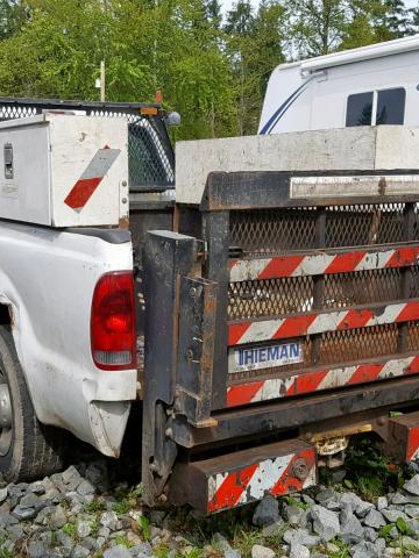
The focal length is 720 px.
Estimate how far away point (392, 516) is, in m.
3.525
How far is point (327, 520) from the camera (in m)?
3.427
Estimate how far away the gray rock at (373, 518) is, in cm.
349.0
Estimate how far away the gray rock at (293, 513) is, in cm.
352.3
